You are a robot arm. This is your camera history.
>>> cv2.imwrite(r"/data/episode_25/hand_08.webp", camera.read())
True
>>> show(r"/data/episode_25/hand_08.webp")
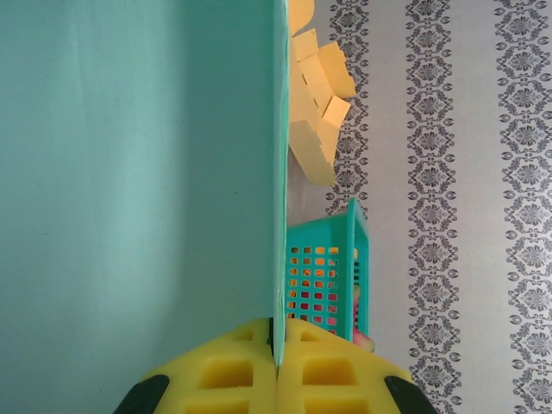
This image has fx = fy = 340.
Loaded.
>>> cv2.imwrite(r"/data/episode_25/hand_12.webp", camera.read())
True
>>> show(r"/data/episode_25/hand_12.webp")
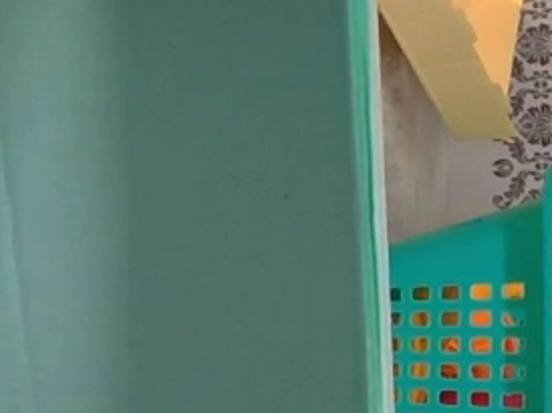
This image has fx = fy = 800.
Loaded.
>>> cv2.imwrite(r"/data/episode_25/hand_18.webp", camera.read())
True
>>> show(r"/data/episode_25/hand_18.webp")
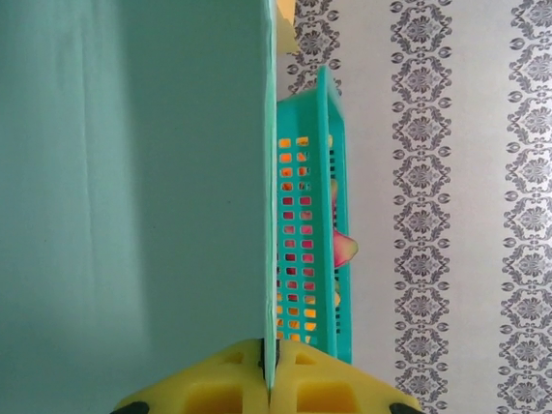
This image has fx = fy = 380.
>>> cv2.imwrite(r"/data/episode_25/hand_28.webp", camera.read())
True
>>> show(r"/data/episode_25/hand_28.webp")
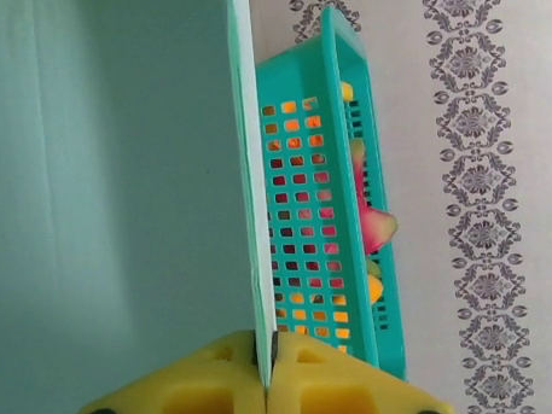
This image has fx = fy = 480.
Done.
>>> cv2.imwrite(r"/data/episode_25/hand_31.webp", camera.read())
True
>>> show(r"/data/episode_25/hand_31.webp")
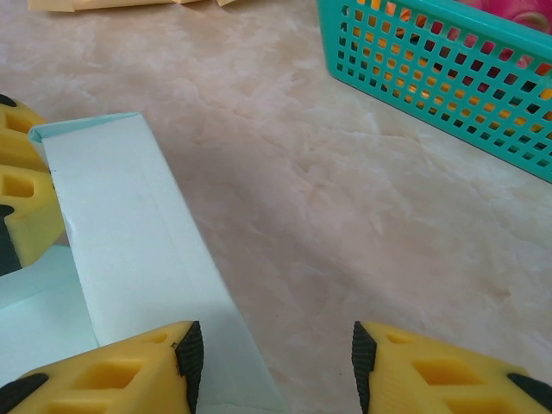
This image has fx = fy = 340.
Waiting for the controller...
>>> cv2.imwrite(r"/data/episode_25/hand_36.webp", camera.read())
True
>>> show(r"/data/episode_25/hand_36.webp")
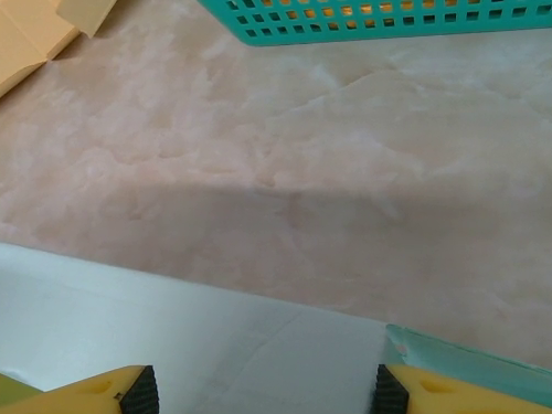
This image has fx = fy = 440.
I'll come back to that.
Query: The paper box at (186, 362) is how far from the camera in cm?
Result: 10.8 cm
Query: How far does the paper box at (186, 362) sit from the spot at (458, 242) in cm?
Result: 14.4 cm
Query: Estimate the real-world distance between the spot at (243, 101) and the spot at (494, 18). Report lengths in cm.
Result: 14.7 cm
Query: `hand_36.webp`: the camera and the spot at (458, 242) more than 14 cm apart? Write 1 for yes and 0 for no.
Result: 1
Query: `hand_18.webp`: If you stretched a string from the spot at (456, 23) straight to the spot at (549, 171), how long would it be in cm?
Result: 21.2 cm
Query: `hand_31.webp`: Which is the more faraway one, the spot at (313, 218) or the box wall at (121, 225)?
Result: the spot at (313, 218)
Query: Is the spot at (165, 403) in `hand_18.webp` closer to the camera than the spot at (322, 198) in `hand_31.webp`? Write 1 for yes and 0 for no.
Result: 1
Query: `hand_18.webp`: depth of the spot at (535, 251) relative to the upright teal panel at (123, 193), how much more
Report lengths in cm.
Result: 34.7 cm
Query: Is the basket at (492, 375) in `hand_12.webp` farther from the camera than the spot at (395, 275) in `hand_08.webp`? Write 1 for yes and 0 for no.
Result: 0
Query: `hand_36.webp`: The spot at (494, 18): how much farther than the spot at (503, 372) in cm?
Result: 5.9 cm
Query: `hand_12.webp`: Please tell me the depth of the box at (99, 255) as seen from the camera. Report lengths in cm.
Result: 14.6 cm
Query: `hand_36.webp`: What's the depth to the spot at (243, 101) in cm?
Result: 28.1 cm
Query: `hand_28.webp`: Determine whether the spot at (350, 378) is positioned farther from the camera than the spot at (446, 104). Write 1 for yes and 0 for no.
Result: 0
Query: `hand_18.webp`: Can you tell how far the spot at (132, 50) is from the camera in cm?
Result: 13.0 cm
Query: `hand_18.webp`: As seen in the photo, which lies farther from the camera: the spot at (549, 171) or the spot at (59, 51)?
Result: the spot at (549, 171)
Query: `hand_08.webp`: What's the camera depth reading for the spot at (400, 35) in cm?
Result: 58.4 cm
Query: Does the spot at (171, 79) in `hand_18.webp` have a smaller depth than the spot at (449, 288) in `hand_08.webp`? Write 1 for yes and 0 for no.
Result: 1
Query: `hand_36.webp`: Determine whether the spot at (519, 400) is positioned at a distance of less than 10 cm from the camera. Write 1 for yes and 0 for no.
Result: 1
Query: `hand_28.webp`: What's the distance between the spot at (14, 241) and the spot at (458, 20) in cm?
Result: 45.2 cm
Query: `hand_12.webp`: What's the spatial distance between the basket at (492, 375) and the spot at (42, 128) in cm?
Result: 21.2 cm
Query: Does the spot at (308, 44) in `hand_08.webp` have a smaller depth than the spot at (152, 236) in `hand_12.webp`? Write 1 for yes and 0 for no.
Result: 0
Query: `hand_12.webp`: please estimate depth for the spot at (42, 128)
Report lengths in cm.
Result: 14.6 cm
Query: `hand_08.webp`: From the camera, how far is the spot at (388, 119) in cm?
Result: 56.9 cm
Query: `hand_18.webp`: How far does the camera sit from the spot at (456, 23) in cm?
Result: 46.2 cm
